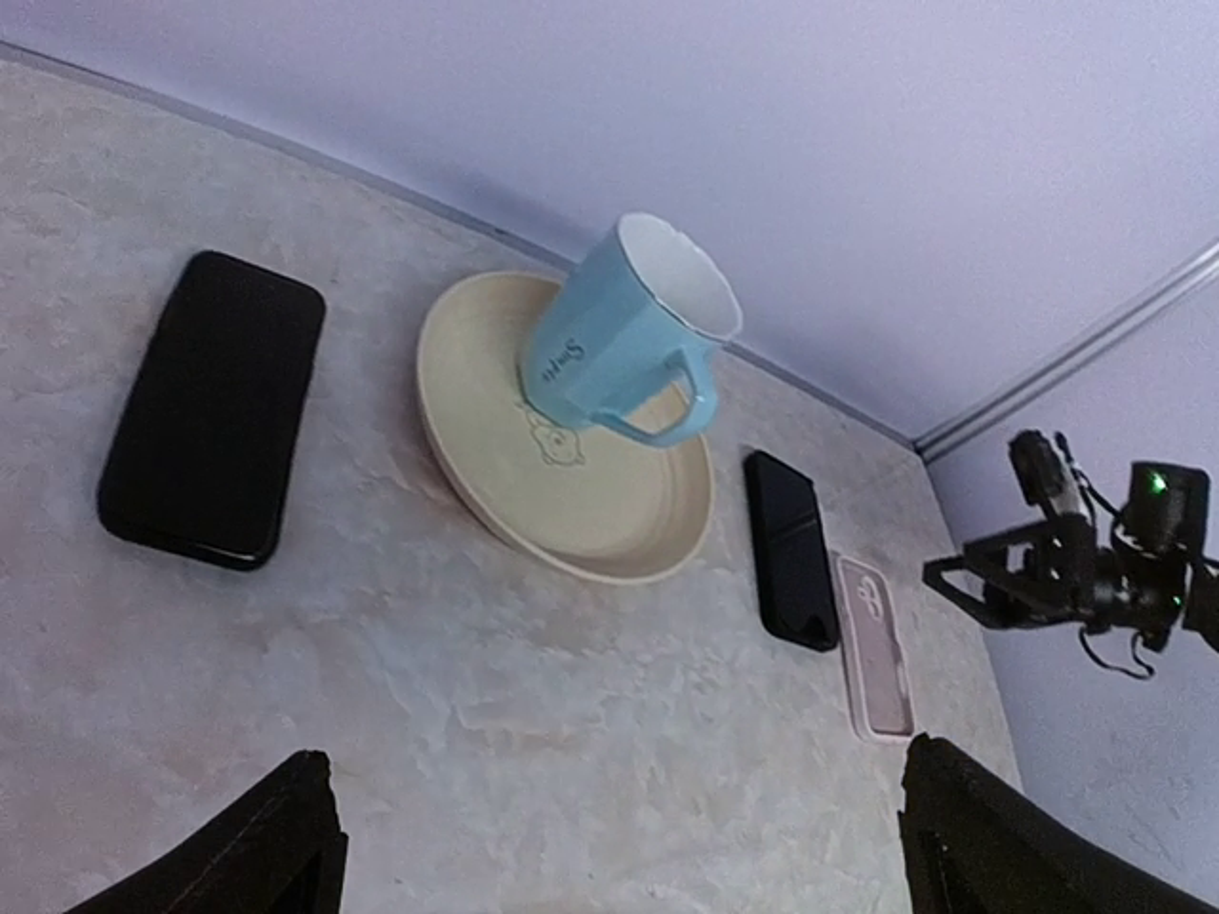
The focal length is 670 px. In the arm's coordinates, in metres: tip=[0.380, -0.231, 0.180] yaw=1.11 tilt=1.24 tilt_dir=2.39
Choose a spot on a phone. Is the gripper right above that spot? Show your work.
Phone: pixel (197, 471)
Going straight down, the gripper lands at: (313, 841)
Error right in the picture ≈ -0.078 m
Error up in the picture ≈ 0.122 m
Picture right, in the arm's axes = (cos(yaw), sin(yaw)) = (cos(1.11), sin(1.11)) = (0.445, 0.896)
Picture up, in the arm's axes = (-sin(yaw), cos(yaw)) = (-0.896, 0.445)
Move = error right × picture right + error up × picture up = -0.078 × (0.445, 0.896) + 0.122 × (-0.896, 0.445) = (-0.144, -0.016) m
Target = tip + move = (0.380, -0.231) + (-0.144, -0.016) = (0.236, -0.247) m
Distance to move = √((-0.144)² + (-0.016)²) = 0.145 m
Lined up (within 0.02 m)? 0.145 ≥ 0.02, so no
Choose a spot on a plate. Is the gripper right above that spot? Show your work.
Plate: pixel (612, 509)
Going straight down, the gripper lands at: (313, 841)
Error right in the picture ≈ 0.132 m
Error up in the picture ≈ 0.197 m
Picture right, in the arm's axes = (cos(yaw), sin(yaw)) = (cos(1.11), sin(1.11)) = (0.445, 0.896)
Picture up, in the arm's axes = (-sin(yaw), cos(yaw)) = (-0.896, 0.445)
Move = error right × picture right + error up × picture up = 0.132 × (0.445, 0.896) + 0.197 × (-0.896, 0.445) = (-0.118, 0.206) m
Target = tip + move = (0.380, -0.231) + (-0.118, 0.206) = (0.262, -0.025) m
Distance to move = √((-0.118)² + 0.206²) = 0.237 m
Lined up (within 0.02 m)? 0.237 ≥ 0.02, so no
